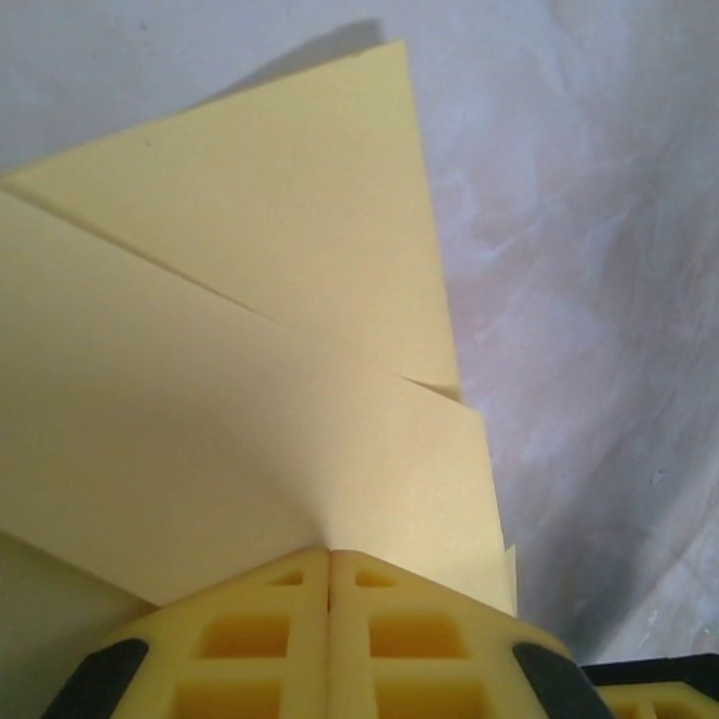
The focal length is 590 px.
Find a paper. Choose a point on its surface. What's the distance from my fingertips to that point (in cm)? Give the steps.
Where the fingertips would meet: pixel (327, 579), depth ≈ 9.4 cm
Paper: pixel (57, 388), depth ≈ 6.1 cm
Ahead = object depth - fingertip depth = 6.1 - 9.4 = -3.3 cm
Right of the fingertips ≈ -2.8 cm
Down from the fingertips ≈ -3.2 cm
Straight-line distance = √(ahead² + right² + down²) = √((-3.3)² + (-2.8)² + (-3.2)²) = 5.4 cm
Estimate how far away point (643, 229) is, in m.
0.146
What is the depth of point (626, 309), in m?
0.149
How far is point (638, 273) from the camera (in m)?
0.150
